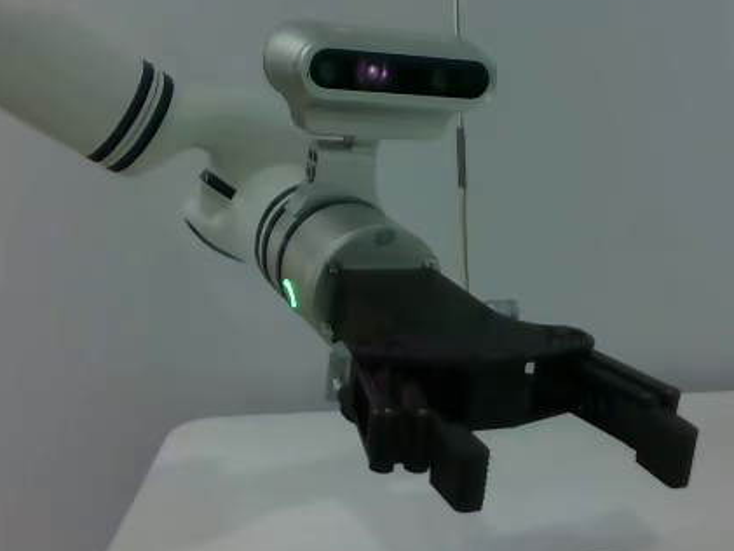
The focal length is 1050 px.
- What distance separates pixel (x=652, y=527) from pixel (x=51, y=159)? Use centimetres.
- 47.3 centimetres.
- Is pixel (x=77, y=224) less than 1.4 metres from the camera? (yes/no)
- Yes.
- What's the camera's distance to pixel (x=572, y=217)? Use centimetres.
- 76.1 centimetres.
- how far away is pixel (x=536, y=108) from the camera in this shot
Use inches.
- 29.0 inches.
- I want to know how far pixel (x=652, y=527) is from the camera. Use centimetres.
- 59.7 centimetres.
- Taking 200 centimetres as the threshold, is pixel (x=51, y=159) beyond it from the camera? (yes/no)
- No.
